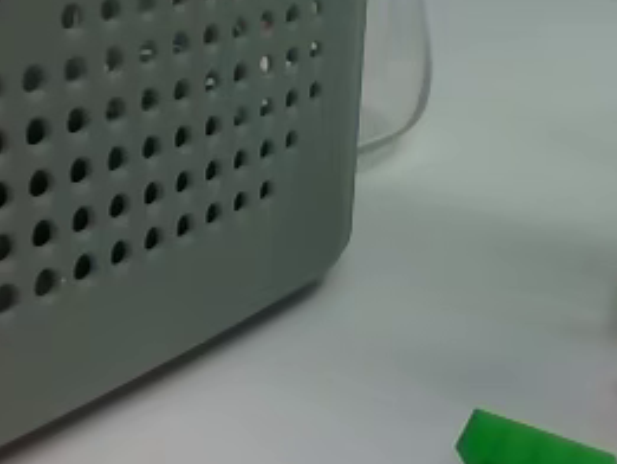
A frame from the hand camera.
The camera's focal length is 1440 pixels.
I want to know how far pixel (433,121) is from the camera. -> About 54.8 centimeters.
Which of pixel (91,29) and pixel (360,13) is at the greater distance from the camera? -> Pixel (360,13) is the more distant one.
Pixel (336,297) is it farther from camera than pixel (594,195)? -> no
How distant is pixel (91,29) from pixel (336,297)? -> ~12.6 centimeters
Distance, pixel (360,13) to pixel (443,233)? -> Roughly 9.5 centimeters.
